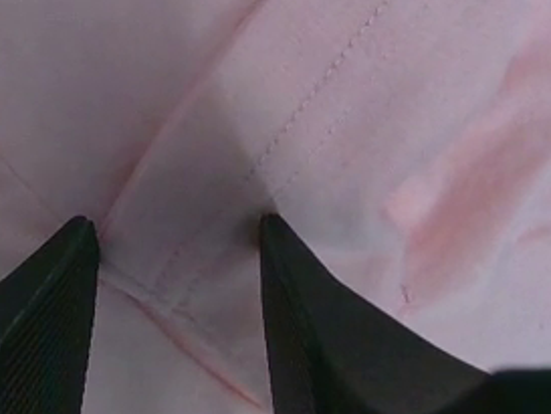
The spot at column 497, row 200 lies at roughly 17 cm from the camera.
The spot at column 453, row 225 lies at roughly 17 cm from the camera.
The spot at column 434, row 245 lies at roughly 17 cm from the camera.
